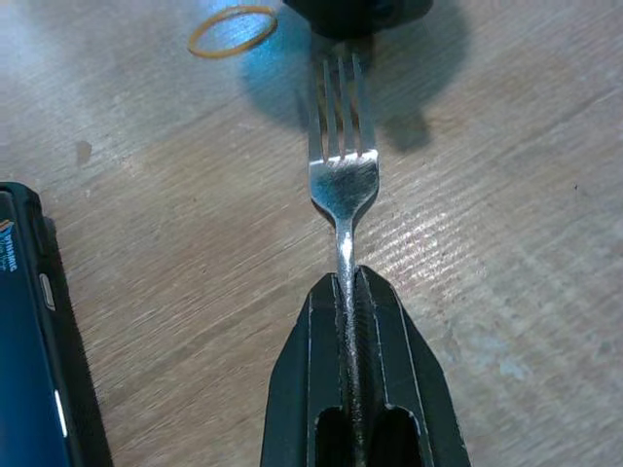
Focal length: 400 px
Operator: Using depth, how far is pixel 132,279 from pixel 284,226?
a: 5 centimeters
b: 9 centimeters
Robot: a
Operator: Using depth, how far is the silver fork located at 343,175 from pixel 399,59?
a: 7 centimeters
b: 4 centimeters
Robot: b
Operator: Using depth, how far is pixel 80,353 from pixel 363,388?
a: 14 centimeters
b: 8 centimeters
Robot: b
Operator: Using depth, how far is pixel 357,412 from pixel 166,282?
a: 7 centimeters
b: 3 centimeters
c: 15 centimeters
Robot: a
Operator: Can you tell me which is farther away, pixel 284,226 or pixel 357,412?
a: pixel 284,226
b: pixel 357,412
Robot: a
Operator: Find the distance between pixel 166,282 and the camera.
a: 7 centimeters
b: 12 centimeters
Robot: b
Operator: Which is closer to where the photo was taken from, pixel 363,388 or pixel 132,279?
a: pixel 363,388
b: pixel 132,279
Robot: a
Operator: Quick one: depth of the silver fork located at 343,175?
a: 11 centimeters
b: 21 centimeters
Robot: a
